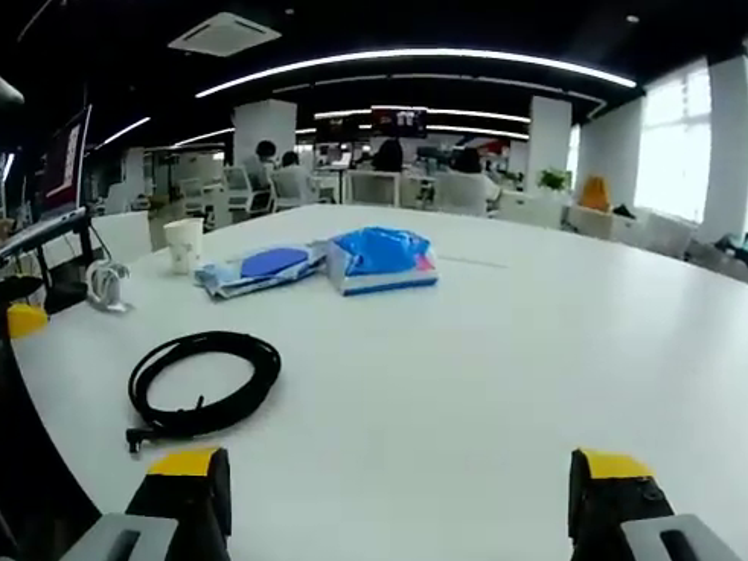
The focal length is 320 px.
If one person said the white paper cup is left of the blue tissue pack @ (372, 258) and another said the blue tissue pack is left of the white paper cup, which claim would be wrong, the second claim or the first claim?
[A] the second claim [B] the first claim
A
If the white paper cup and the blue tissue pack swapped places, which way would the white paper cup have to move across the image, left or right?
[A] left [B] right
B
